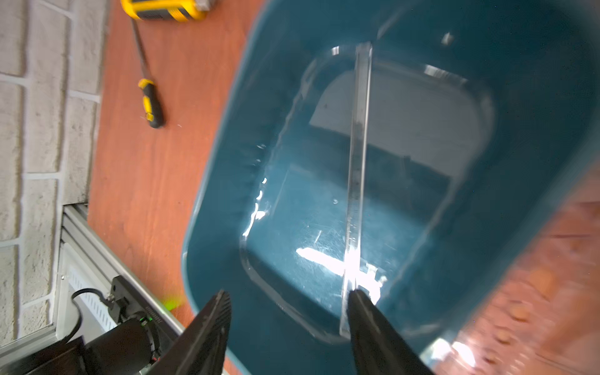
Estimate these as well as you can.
Question: Pixel (178,42) nearer to the lens than pixel (113,102)? Return JSON.
Answer: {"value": true}

Question: Ranking pixel (376,175) and pixel (92,86) by distance from the camera, which comes out farther? Return JSON.
Answer: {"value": "pixel (92,86)"}

Question: Can you tell if pixel (400,228) is closer to the camera than pixel (184,206)? Return JSON.
Answer: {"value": true}

Question: Tell me how far it is between pixel (400,228) and pixel (178,42). Answer in metres. Return JSON.
Answer: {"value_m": 0.299}

Question: Pixel (157,158): less than 0.6 m from camera? Return JSON.
Answer: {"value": true}

